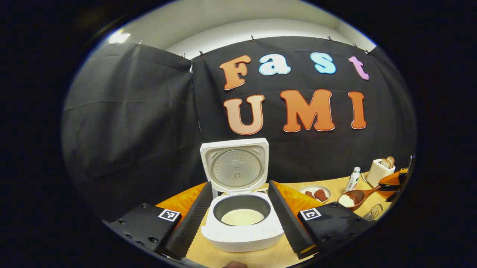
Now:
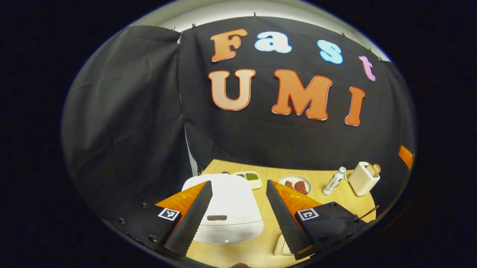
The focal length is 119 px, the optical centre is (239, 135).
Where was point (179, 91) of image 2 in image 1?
[198, 119]
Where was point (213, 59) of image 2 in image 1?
[225, 88]
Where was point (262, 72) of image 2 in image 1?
[270, 95]
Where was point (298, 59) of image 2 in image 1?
[298, 77]
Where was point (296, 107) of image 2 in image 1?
[305, 123]
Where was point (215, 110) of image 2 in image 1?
[233, 136]
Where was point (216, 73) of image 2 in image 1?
[230, 101]
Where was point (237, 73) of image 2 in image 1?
[248, 99]
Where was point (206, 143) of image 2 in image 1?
hidden
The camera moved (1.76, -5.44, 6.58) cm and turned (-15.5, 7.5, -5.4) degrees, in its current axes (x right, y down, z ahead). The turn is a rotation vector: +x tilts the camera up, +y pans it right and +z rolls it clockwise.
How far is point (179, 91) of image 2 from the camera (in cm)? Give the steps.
Match in image 1: (198, 119)
Lens distortion: too large to triangulate
Estimated depth ≈ 81.1 cm
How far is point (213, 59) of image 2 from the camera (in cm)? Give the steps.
Match in image 1: (225, 88)
Lens distortion: too large to triangulate
Estimated depth ≈ 64.3 cm
